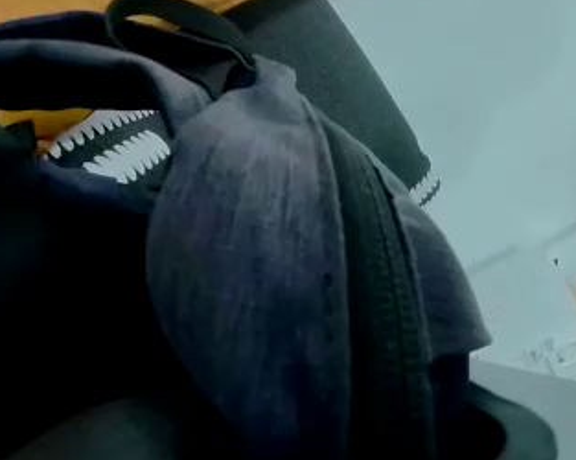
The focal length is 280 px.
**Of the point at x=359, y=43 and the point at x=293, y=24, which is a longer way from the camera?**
point at x=359, y=43

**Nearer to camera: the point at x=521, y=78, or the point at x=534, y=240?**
point at x=521, y=78

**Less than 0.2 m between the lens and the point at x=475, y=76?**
No

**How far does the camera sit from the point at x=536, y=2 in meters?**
0.293

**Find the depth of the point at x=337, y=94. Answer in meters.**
0.426

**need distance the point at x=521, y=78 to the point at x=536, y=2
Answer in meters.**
0.163

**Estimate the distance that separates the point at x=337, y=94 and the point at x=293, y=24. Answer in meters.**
0.132

